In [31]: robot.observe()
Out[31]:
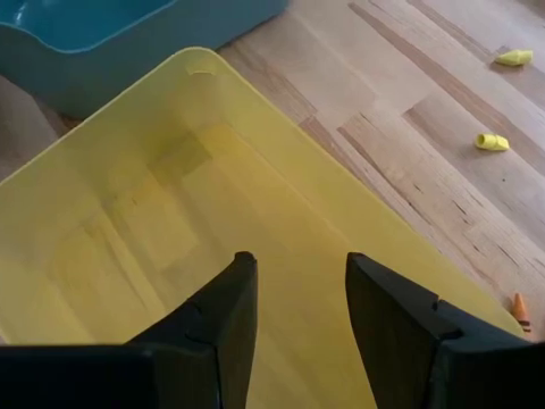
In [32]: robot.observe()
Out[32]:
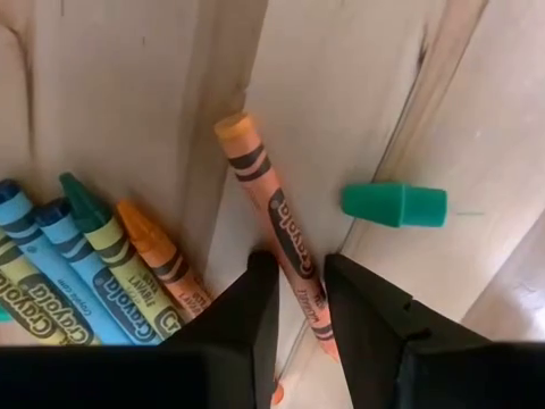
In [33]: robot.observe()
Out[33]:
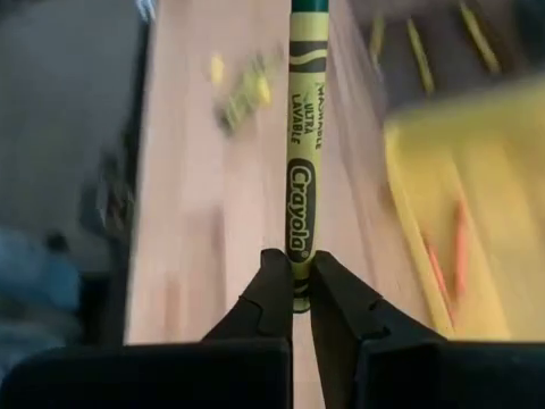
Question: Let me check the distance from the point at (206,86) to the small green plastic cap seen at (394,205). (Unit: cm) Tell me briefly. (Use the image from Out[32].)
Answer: They're about 5.2 centimetres apart.

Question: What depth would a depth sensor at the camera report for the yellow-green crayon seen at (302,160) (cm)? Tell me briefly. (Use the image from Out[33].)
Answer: It's 8.8 centimetres away.

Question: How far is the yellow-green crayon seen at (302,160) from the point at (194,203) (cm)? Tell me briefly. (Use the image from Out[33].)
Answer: The distance is about 29.7 centimetres.

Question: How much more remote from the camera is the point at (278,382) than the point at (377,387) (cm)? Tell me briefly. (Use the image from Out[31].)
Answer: It's 14.1 centimetres farther away.

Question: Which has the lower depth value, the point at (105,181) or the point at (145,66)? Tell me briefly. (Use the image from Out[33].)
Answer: The point at (105,181) is in front.

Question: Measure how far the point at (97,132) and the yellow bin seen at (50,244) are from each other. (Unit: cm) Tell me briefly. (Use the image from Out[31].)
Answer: The distance is about 9.1 centimetres.

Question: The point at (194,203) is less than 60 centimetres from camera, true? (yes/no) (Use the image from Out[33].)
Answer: yes

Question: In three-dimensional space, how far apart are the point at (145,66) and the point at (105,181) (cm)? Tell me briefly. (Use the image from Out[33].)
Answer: approx 19.0 centimetres

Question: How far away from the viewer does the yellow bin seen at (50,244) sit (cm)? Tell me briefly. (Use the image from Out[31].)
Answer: 26.0 centimetres.

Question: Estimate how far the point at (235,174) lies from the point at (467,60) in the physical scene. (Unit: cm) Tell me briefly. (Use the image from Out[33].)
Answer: Roughly 26.5 centimetres in a straight line.

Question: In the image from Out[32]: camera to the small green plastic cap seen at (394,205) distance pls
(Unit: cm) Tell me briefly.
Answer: About 9.0 centimetres.

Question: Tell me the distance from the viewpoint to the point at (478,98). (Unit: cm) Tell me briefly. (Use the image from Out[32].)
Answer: Roughly 8.5 centimetres.

